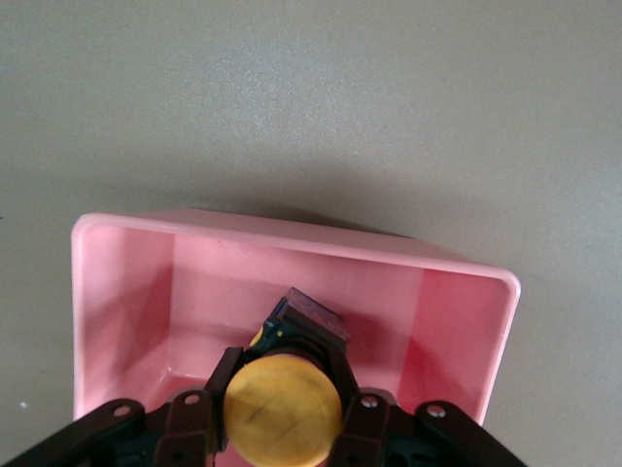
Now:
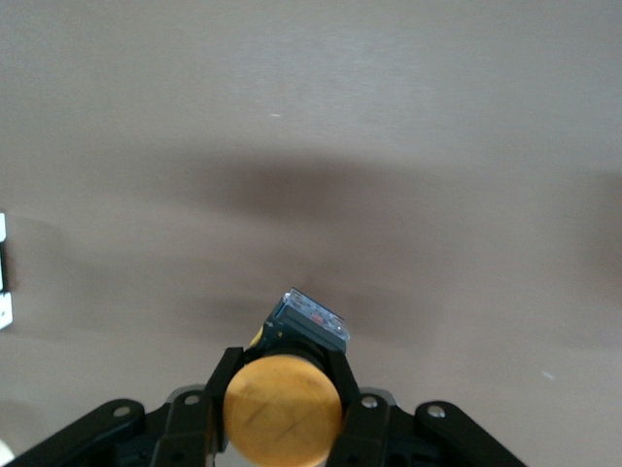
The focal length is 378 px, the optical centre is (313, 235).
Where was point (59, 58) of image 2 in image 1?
out of view
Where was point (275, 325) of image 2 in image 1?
moved
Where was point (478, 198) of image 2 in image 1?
out of view
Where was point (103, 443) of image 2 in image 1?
on the gripper
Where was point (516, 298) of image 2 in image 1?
out of view
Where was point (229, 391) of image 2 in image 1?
moved
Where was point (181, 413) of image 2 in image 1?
on the gripper
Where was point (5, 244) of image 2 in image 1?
out of view
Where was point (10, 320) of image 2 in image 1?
out of view
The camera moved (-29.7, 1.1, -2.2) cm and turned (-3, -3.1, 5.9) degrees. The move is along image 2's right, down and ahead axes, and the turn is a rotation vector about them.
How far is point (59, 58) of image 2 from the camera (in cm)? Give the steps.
Match in image 1: out of view, so can't triangulate
Estimated depth ~ 19.7 cm
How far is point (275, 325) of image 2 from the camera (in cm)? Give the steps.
Match in image 1: it moved, so can't triangulate
Estimated depth ~ 15.6 cm
